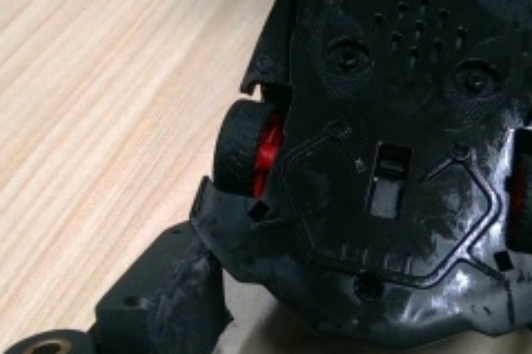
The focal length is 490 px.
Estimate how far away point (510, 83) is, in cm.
8.4
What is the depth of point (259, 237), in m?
0.08
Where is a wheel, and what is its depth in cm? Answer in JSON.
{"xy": [250, 132], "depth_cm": 8.3}
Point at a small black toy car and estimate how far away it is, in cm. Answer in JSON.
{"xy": [381, 203], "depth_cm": 8.1}
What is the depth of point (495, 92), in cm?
8.4
